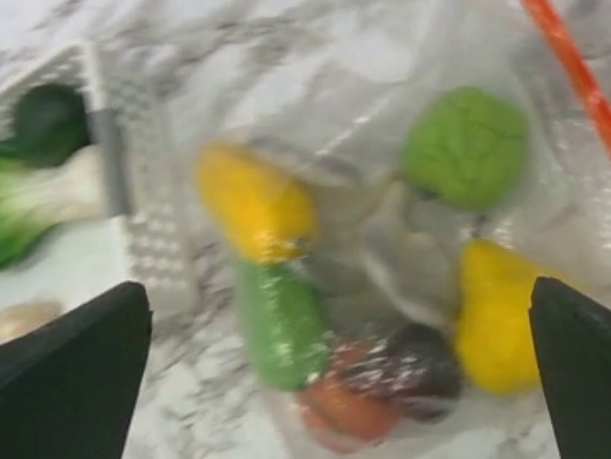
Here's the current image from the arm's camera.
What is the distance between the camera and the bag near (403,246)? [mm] 361 mm
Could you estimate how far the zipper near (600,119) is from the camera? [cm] 35.8 cm
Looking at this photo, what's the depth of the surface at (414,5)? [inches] 17.1 in
